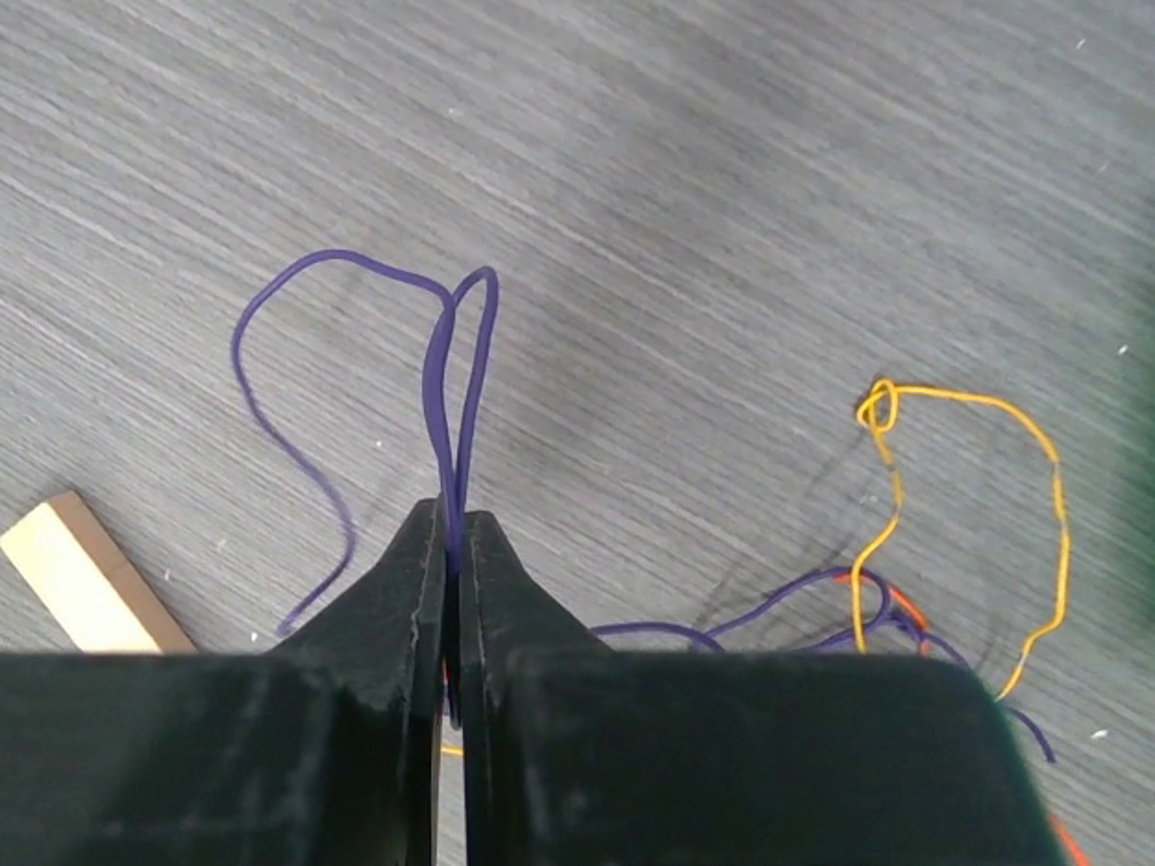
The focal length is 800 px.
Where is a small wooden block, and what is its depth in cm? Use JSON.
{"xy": [69, 559], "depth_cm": 24.9}
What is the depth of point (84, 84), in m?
0.235
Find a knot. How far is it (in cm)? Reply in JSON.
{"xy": [881, 402], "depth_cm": 21.6}
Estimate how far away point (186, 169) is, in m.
0.235
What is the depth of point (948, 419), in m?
0.214
